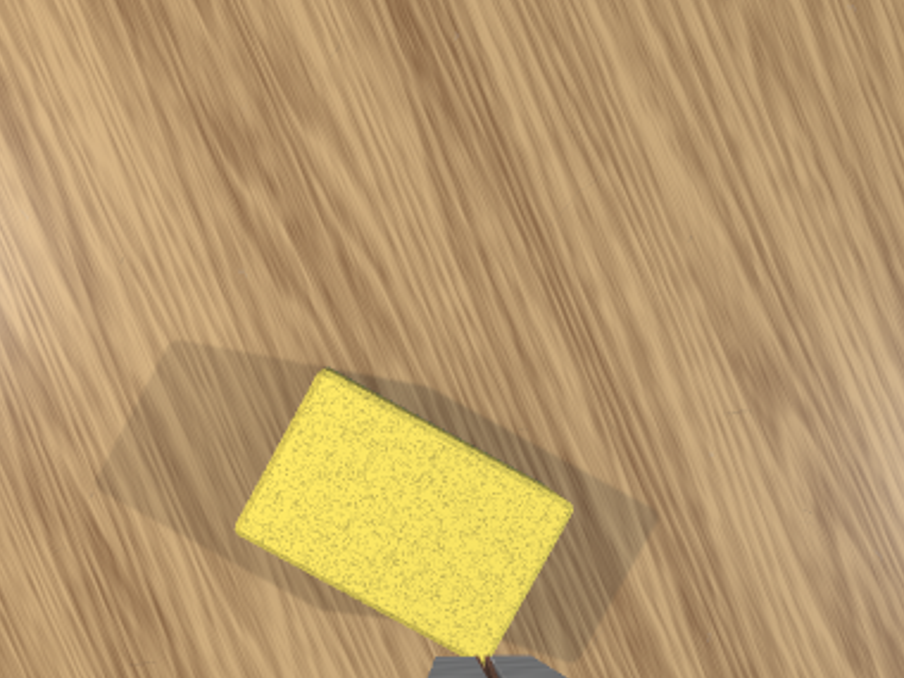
Measure the sideways offset of the sponge from the jaws. Report lengths in cm. -> It comes to 0.7 cm left.
By how much should the gripper move forward to bring its tips level with the sponge, in cm? -> 10.8 cm from the fingertips.
Sideways move to line up with the spot at pixel (110, 607), please. Report lengths in cm. -> Close to 11.0 cm left.
